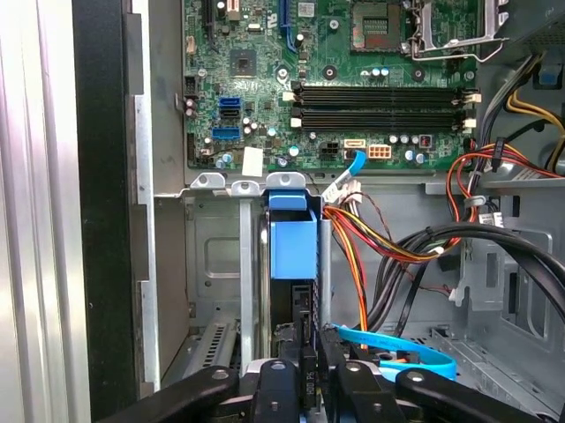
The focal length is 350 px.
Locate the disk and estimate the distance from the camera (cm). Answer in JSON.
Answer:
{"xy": [291, 249], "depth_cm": 15.7}

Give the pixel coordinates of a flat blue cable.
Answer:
(406, 348)

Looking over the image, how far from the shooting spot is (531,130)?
1.013 feet

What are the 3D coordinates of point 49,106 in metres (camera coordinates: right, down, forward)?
(-0.203, -0.096, 0.301)

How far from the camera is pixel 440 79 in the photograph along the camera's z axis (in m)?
0.293

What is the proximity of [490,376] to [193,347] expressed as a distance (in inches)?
8.40

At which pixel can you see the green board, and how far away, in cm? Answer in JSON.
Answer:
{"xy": [266, 88], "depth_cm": 28.9}

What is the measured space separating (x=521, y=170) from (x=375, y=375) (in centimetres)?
26.1

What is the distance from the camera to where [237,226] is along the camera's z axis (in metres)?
0.310

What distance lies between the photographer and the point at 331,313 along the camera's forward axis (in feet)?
1.028

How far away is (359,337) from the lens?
0.683ft

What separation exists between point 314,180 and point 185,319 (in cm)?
16.0

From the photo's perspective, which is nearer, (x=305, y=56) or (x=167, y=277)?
(x=167, y=277)

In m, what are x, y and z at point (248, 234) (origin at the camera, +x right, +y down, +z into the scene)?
(-0.016, 0.009, 0.160)

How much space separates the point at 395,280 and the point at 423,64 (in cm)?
18.2

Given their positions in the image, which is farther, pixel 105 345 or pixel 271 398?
pixel 105 345

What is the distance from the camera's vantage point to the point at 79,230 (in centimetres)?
30.8

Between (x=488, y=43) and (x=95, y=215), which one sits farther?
(x=488, y=43)

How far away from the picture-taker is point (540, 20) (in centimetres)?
23.6

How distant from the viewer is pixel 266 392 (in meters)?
0.094
